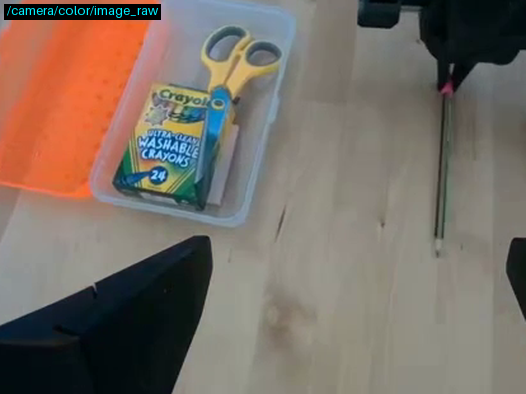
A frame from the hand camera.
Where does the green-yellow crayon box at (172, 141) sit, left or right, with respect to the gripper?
Left.

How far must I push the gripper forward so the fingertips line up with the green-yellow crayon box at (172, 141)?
About 23.6 cm.

